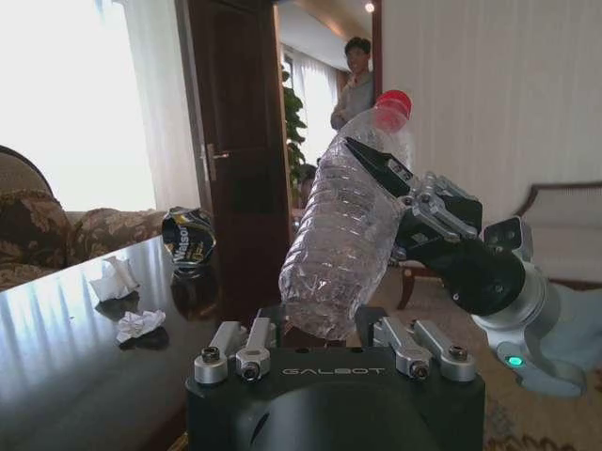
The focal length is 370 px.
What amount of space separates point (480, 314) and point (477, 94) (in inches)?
91.74

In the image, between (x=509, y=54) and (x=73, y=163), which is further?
(x=73, y=163)

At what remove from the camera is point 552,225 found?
6.967ft

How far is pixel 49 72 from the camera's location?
236.1cm

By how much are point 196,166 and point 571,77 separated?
2.262 metres

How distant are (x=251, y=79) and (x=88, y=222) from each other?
1527 mm

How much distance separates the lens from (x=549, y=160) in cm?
220.6

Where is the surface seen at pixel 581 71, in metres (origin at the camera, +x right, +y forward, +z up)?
(1.546, 2.040, 0.870)

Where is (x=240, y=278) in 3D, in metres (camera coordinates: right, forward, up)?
(-0.097, 0.579, -0.078)

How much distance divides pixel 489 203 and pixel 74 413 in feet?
8.305

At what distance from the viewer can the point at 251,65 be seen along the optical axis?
8.445 feet

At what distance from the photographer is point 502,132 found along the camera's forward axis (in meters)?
2.269

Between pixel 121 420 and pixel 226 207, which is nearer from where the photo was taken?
pixel 121 420

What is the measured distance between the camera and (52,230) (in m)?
1.513

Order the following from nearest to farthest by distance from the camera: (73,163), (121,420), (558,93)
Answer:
(121,420) < (558,93) < (73,163)

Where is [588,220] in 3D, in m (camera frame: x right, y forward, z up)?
(1.555, 2.001, 0.046)

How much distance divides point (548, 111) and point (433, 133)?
2.126ft

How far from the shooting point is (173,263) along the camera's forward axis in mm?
624

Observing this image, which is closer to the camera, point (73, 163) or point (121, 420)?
point (121, 420)

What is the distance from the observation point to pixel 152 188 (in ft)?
8.541

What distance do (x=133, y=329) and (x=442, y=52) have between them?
248.4 centimetres

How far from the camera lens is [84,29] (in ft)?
8.442

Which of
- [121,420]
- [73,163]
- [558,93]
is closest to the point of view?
[121,420]
